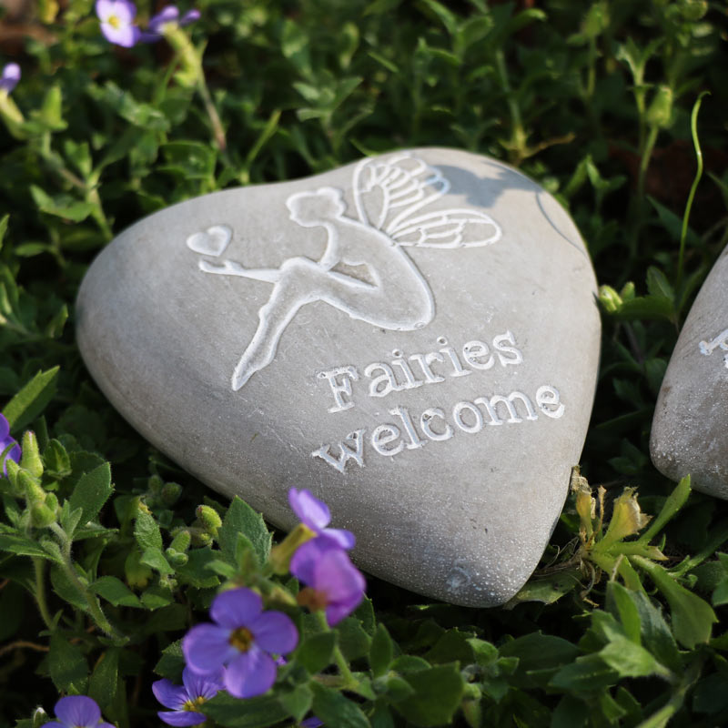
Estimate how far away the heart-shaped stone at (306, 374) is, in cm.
42.3
